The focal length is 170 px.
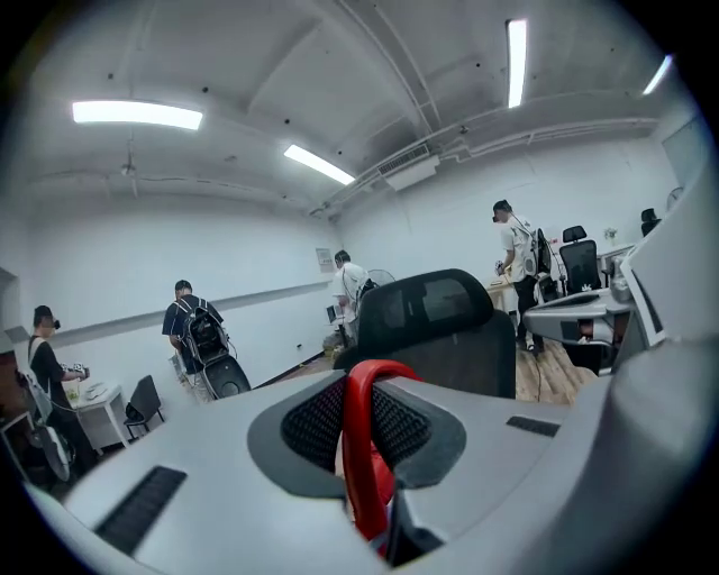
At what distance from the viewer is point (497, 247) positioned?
2.51 meters

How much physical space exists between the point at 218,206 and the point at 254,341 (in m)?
2.21

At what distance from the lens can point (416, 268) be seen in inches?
134.26

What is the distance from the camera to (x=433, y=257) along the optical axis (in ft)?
10.46

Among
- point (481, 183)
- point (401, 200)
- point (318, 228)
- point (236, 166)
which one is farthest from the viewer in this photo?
point (318, 228)

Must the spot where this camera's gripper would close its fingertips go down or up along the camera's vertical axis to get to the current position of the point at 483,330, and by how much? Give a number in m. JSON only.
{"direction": "down", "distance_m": 0.064}

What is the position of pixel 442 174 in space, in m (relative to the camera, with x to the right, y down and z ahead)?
(1.688, -2.239, 2.783)

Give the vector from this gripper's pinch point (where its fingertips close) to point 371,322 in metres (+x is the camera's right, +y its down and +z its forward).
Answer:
(0.027, 0.030, 0.285)

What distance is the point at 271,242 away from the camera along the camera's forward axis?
2801 millimetres

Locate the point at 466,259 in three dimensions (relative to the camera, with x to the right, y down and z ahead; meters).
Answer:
(2.076, -0.523, 2.852)

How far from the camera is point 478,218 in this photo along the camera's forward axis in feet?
8.54

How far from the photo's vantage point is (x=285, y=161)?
217.1cm

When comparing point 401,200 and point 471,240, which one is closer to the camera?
point 471,240

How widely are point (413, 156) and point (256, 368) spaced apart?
4.17 metres

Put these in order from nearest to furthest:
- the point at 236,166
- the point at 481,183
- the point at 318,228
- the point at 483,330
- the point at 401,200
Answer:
the point at 483,330
the point at 236,166
the point at 481,183
the point at 401,200
the point at 318,228

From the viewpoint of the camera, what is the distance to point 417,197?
314.0 cm

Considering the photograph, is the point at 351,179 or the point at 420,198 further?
the point at 420,198

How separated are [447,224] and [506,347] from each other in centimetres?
321.0

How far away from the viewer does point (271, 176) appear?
93.53 inches

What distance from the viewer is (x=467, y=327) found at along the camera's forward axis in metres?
0.39

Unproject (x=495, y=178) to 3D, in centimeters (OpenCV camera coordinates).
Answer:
(254.4, -200.7, 225.4)

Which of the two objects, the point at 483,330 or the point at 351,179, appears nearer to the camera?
the point at 483,330

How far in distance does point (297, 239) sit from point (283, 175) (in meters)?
1.24

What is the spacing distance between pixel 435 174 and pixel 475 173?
2.563 ft

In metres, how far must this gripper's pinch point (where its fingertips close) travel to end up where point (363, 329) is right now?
0.28

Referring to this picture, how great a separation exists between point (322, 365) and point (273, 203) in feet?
10.43

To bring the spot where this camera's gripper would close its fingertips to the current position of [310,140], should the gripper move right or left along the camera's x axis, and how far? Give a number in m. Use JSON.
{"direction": "left", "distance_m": 0.692}
